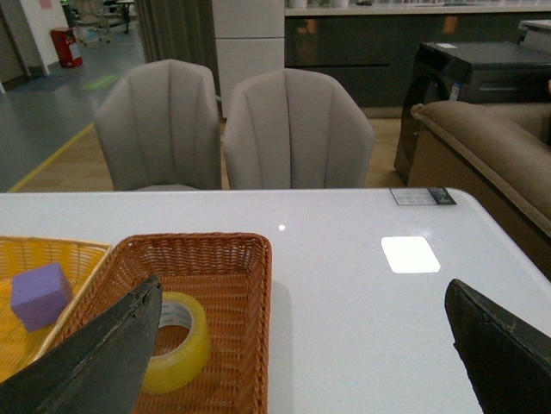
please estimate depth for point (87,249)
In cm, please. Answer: About 55.5 cm.
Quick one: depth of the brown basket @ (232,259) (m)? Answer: About 0.551 m.
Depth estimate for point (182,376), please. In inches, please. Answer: About 15.2 in.
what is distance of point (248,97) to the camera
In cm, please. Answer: About 100.2 cm.
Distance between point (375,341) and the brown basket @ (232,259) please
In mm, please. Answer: About 245 mm.
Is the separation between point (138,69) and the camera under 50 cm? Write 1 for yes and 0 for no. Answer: 0
